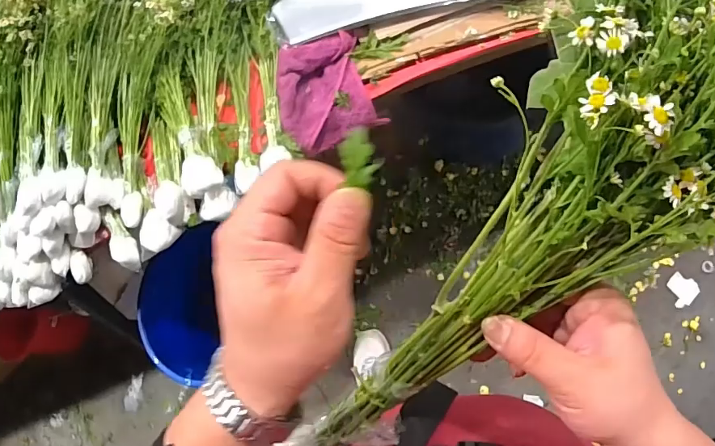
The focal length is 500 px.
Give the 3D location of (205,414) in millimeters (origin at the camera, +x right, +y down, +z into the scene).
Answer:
(-86, 103, 252)

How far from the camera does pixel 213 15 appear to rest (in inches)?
33.18

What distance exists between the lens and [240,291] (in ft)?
0.748

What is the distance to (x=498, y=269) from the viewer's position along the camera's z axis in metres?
0.263

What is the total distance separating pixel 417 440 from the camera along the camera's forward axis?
0.334 metres

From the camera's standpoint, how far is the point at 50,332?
4.994 ft

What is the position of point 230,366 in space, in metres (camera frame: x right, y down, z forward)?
(-0.068, 0.073, 0.247)

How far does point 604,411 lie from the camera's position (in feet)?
0.776

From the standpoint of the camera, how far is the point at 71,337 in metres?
1.544

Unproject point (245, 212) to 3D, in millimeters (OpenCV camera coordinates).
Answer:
(-54, -6, 238)

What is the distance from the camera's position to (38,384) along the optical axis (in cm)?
164.5

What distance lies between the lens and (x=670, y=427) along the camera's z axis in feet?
0.760

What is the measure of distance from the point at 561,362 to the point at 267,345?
0.516ft
